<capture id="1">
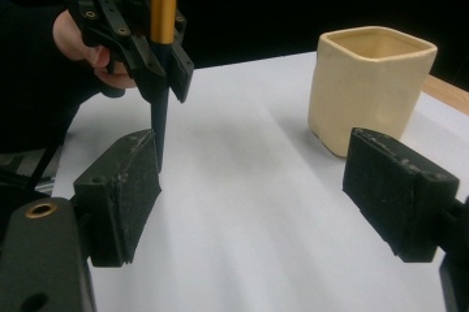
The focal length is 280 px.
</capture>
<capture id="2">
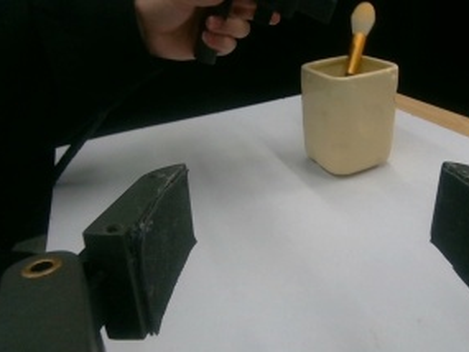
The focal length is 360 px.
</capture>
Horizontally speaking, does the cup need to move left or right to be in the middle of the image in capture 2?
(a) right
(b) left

b

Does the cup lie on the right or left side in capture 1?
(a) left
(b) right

b

